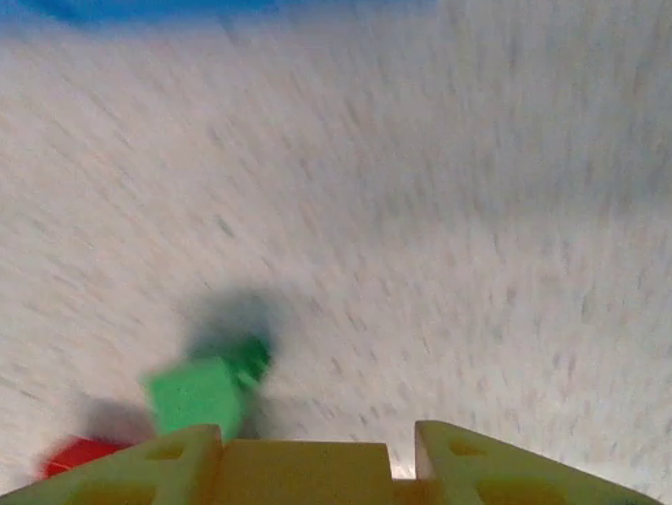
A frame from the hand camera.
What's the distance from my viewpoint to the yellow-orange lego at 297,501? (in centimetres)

The yellow-orange lego at 297,501 appears at a camera distance of 8.0 centimeters.

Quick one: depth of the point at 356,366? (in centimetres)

In camera coordinates, the point at 356,366 has a depth of 18.5 centimeters.

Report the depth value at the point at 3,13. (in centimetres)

Along the camera's viewing axis, the point at 3,13 is 15.5 centimeters out.

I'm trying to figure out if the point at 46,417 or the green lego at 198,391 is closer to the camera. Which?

Of the point at 46,417 and the green lego at 198,391, the camera is closer to the green lego at 198,391.

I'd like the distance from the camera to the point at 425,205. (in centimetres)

Along the camera's viewing axis, the point at 425,205 is 17.8 centimeters out.

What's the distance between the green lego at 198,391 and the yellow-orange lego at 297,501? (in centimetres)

Between the green lego at 198,391 and the yellow-orange lego at 297,501, the distance is 8.7 centimeters.

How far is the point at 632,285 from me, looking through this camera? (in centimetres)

The distance between the lens and the point at 632,285 is 17.2 centimeters.

